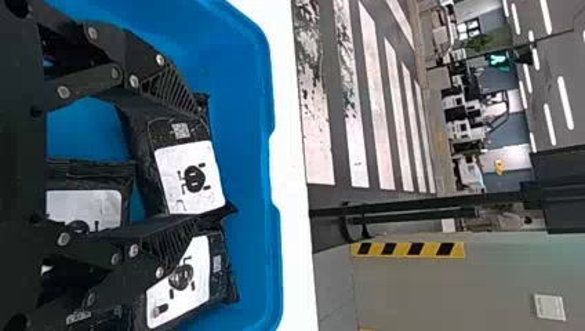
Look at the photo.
From the camera's point of view, which is nearer: the surface at (239, 228) or the surface at (315, 153)? Reply in plain English.

Pretty sure it's the surface at (239, 228).

quick q: the surface at (518, 173) under 3 m from the cam? Return a boolean.

False

the depth at the surface at (261, 50)? Reply in plain English.

0.34 m from the camera.

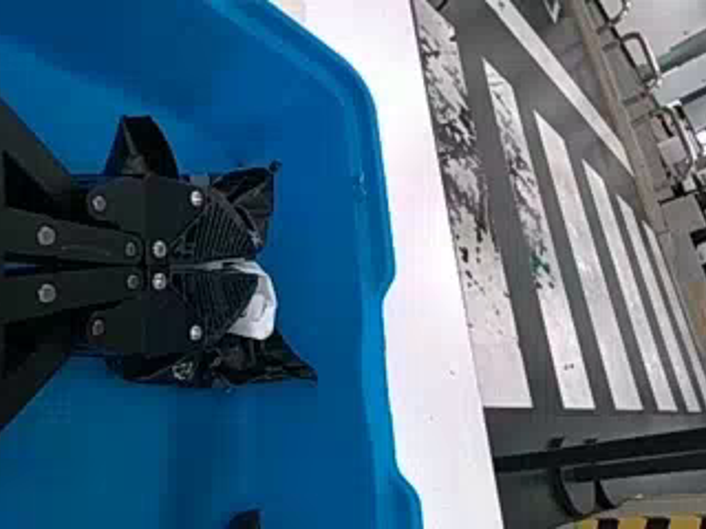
From the camera's point of view, which is nearer: the surface at (38, 36) or the surface at (464, 230)? Reply in plain English.

Pretty sure it's the surface at (38, 36).

quick q: the surface at (643, 448) under 2 m from the cam? Return a boolean.

True

the depth at the surface at (559, 276)? Reply in plain English.

2.67 m from the camera.

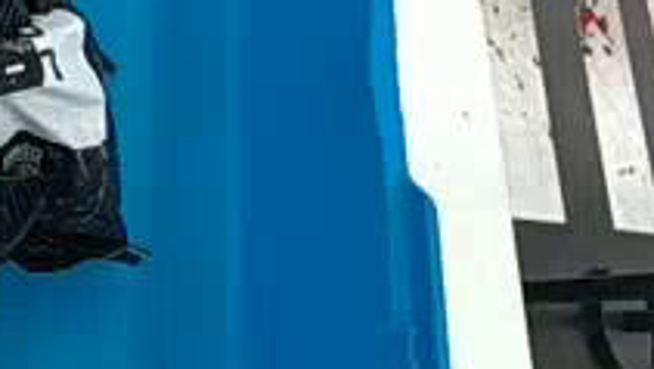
From the camera's point of view, which is nearer: the surface at (519, 85) or the surface at (336, 215)? Reply in plain English.

Pretty sure it's the surface at (336, 215).

quick q: the surface at (633, 240) under 3 m from the cam? Return a boolean.

True

the depth at the surface at (7, 116)? Reply in plain English.

0.15 m from the camera.

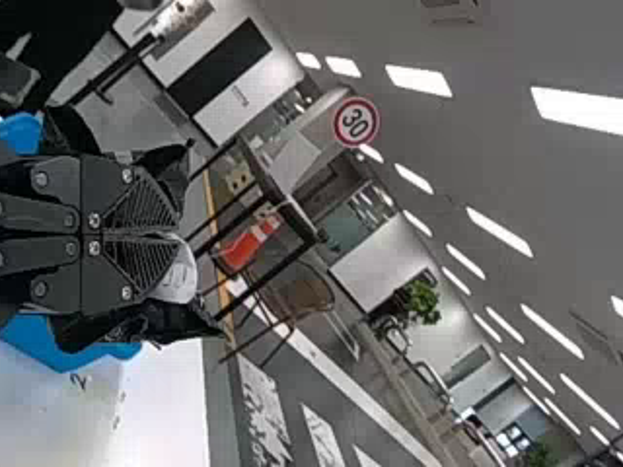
From the camera's point of view, which is nearer: the surface at (620, 218) or the surface at (590, 127)? Reply in plain English.

Pretty sure it's the surface at (590, 127).

quick q: the surface at (468, 176) under 9 m from the cam? Return a boolean.

True

the depth at the surface at (228, 102)? Reply in plain English.

7.23 m from the camera.

